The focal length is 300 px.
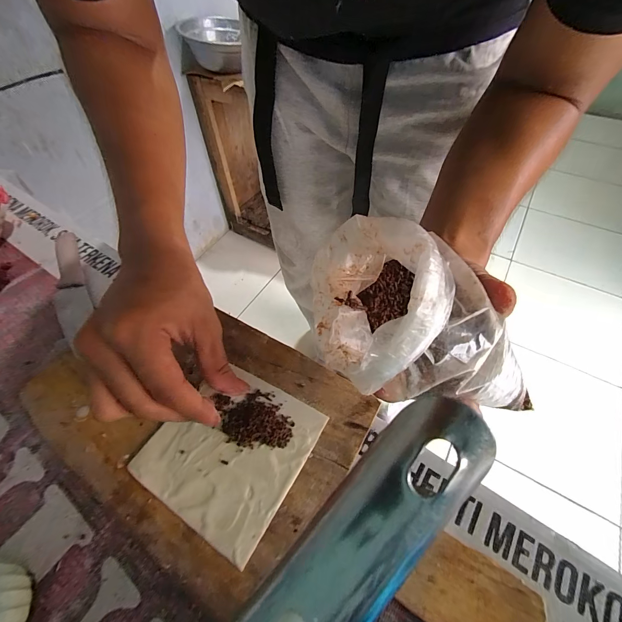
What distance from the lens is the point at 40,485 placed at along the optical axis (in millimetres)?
215

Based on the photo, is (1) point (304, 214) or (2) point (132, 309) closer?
(2) point (132, 309)

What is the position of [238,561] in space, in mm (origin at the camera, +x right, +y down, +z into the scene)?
(-43, 147, 178)

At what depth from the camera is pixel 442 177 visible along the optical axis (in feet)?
0.968

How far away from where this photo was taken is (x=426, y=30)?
12.58 inches

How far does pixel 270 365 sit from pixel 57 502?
0.171 meters

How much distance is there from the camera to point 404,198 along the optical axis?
1.438 ft

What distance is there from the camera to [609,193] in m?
1.602

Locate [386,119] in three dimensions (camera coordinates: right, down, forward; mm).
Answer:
(97, -246, 389)

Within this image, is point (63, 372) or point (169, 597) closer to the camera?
point (169, 597)

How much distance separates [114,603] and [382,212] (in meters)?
0.499

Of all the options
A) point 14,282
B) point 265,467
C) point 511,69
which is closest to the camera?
point 265,467

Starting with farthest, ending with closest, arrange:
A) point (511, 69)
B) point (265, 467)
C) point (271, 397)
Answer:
point (511, 69) > point (271, 397) > point (265, 467)

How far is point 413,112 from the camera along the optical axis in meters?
0.380

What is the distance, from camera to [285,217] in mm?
589

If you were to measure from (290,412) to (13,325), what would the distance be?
29.4 cm

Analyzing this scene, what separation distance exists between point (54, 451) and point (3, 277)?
0.237 m

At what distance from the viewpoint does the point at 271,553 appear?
181 millimetres

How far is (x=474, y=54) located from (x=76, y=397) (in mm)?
531

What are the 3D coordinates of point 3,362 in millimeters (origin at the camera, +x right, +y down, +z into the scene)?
(-278, 47, 275)

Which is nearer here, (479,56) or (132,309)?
(132,309)

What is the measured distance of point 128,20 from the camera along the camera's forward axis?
253 mm

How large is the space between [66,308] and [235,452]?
9.25 inches
